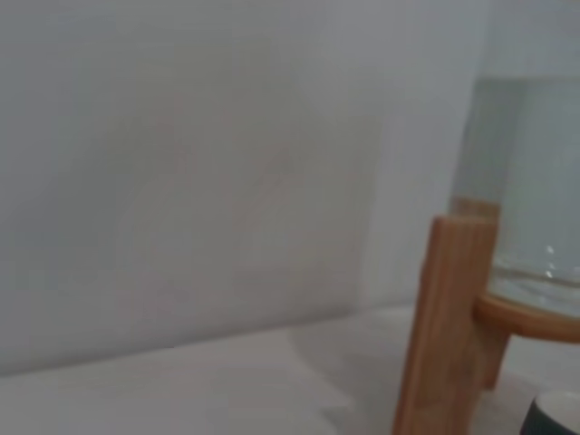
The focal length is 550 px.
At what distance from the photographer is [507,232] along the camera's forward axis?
295 mm

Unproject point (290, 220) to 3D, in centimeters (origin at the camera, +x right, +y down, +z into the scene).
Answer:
(0.5, 0.1, 46.1)

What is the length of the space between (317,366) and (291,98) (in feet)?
0.673

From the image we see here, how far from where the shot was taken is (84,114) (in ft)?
1.106

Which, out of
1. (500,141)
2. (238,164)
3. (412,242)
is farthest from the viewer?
(412,242)

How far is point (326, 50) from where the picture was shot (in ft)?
1.431

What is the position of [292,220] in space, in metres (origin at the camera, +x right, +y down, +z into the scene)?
(0.007, 0.001, 0.461)

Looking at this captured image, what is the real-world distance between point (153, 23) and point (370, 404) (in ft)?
0.925

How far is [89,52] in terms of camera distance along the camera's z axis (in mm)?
328

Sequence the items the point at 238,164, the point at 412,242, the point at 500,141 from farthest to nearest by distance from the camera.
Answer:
the point at 412,242 > the point at 238,164 > the point at 500,141

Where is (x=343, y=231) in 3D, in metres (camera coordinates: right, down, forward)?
(0.055, 0.011, 0.503)

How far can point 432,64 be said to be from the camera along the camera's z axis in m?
0.521

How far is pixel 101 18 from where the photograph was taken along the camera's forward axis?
32.4 cm

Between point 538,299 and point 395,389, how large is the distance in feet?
0.491

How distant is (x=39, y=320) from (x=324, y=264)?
24.2cm

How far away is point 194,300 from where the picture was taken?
1.381ft

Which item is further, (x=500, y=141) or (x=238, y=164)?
(x=238, y=164)

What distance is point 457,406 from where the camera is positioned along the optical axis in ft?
0.991

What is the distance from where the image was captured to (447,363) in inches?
11.31

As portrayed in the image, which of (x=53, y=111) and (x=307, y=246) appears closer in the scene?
(x=53, y=111)

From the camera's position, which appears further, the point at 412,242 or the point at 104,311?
the point at 412,242

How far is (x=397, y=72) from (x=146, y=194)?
0.832 feet

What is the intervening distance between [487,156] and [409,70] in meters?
0.217
